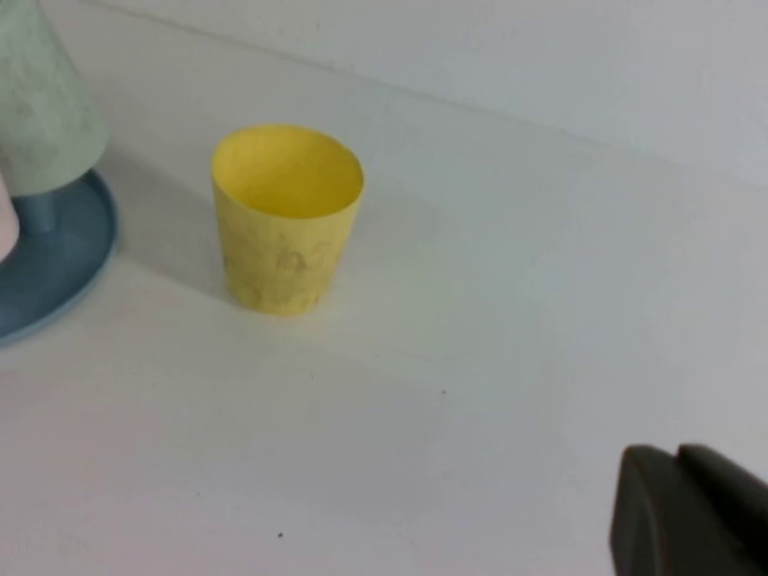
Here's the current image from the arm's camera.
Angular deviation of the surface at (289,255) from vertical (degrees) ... 9 deg
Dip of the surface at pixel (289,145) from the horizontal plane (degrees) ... 78 deg
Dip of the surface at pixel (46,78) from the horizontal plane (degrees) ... 83 deg
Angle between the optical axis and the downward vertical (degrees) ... 44 deg
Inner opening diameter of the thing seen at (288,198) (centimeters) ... 7.1 cm
